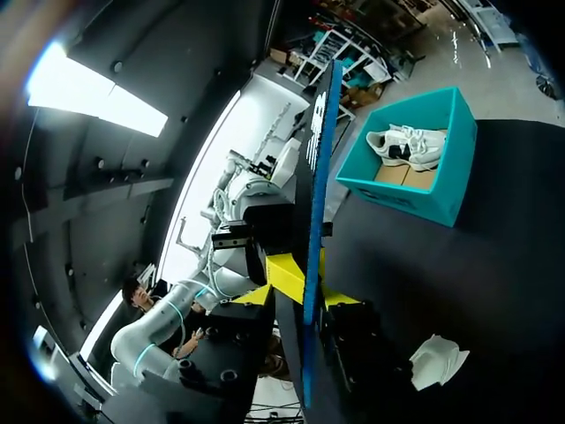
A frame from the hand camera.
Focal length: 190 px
estimated depth of the spot at pixel (419, 326) (m): 0.260
closer: the spot at pixel (225, 147) or the spot at pixel (368, 160): spot at pixel (368, 160)
far object the spot at pixel (406, 180) vs the spot at pixel (297, 154): spot at pixel (297, 154)
depth at the spot at pixel (414, 303) (m): 0.301
the spot at pixel (255, 190) z-depth (m): 0.274
